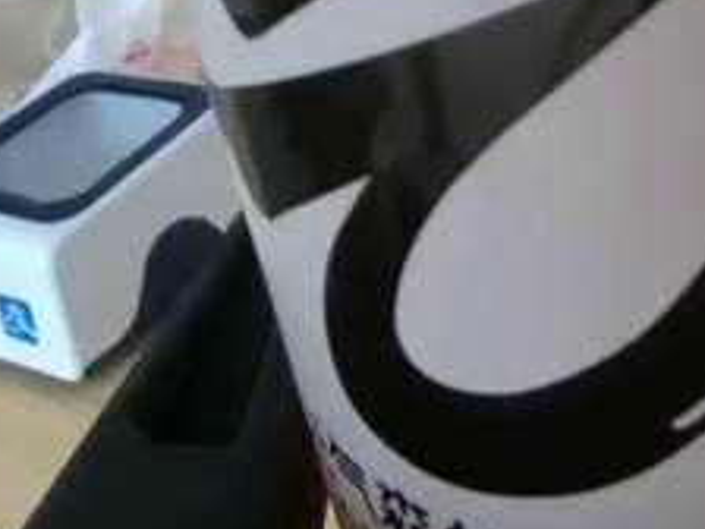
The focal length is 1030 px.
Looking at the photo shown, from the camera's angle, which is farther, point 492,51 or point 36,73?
point 36,73

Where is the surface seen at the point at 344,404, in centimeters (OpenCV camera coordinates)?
(0.0, 1.0, 7.9)

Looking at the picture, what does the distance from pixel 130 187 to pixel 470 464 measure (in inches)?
12.82

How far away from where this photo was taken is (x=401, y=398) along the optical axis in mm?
74

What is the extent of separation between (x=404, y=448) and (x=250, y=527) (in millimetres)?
12

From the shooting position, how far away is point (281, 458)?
85 mm

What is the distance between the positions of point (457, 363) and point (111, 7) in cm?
53.8

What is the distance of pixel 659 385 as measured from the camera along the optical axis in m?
0.066

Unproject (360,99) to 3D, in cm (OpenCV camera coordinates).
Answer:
(0.1, -1.0, 6.3)

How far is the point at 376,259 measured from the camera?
69 mm

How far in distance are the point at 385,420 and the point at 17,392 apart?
34.3cm

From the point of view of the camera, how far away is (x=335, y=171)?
2.63 inches

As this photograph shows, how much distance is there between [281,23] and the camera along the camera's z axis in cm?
6.3

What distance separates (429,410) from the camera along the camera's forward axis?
7.4 centimetres

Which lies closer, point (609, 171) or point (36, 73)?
point (609, 171)

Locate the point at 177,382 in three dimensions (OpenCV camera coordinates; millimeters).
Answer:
(-14, 10, 92)

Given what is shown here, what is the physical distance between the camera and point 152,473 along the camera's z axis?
8.3 centimetres

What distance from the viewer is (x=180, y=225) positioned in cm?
40.9

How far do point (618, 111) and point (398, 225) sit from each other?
1.7 cm
